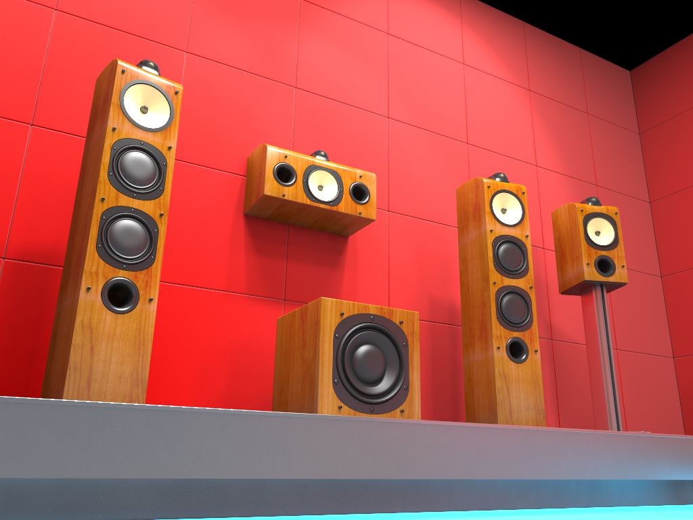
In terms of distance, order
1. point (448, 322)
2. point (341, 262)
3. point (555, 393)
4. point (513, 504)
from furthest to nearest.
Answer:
point (555, 393) → point (448, 322) → point (341, 262) → point (513, 504)

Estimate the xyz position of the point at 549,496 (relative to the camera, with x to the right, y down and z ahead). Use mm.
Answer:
(695, 811, 2057)

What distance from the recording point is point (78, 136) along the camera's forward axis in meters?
2.20

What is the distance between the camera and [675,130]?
149 inches

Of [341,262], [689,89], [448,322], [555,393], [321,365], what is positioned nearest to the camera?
[321,365]

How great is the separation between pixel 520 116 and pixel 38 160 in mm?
2532

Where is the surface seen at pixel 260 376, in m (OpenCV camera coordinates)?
(-0.33, 0.44, 2.29)

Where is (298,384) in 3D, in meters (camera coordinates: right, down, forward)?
(-0.15, 0.38, 1.85)

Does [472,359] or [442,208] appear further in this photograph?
[442,208]

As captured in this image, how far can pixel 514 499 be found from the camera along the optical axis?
198 centimetres

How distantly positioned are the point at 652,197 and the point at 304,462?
10.8 ft

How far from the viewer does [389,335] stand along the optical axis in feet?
6.19

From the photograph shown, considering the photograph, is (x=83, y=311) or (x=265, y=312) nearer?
(x=83, y=311)

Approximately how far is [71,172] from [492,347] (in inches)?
65.2

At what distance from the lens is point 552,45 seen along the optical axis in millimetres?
3814

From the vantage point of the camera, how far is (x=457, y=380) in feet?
8.98

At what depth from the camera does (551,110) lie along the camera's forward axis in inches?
143

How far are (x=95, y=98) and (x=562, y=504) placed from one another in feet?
6.74

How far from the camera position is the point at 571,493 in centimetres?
211

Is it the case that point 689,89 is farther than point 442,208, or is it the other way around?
point 689,89

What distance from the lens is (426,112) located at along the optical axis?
3.11 m

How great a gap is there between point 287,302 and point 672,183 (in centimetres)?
271

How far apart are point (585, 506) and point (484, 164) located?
69.4 inches
